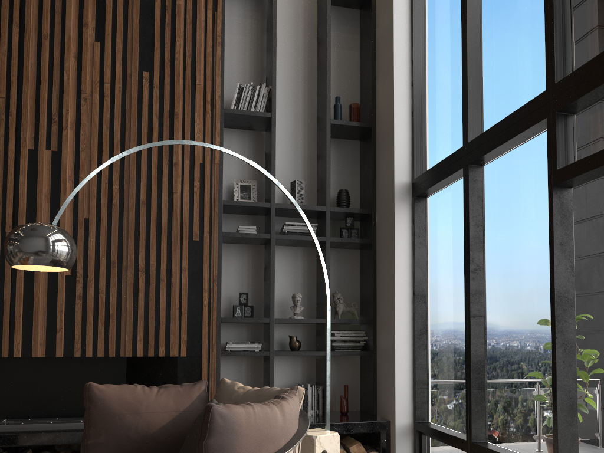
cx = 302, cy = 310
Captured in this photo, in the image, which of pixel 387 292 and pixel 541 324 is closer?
pixel 541 324

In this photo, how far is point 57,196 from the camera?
13.3ft

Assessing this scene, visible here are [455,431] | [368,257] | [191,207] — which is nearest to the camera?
[455,431]

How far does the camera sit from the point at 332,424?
4.28 metres

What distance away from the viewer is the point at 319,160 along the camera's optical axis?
494 centimetres

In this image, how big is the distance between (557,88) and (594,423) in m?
4.06

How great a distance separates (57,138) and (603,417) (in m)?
5.91

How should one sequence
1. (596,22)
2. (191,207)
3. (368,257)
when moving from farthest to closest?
(368,257)
(191,207)
(596,22)

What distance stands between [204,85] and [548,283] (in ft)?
10.4

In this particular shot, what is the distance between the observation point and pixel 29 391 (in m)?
4.34

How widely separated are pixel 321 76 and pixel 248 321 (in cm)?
246

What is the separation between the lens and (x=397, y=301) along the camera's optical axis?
4.36 metres

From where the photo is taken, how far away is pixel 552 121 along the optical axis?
2.76 m

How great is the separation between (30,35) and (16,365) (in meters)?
2.64

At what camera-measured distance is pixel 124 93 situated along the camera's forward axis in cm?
420

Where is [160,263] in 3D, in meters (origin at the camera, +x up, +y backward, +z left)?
(0.38, -4.20, 1.15)

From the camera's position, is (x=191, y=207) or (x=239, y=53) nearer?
(x=191, y=207)

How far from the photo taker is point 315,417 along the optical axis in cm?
453

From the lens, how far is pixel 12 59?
399 cm

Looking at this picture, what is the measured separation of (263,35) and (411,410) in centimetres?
379

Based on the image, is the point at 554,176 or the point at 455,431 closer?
the point at 554,176

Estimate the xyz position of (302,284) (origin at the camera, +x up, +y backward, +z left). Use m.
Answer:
(0.25, -4.96, -0.01)

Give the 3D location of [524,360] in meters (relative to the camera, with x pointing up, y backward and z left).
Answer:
(-0.30, -3.11, -1.34)
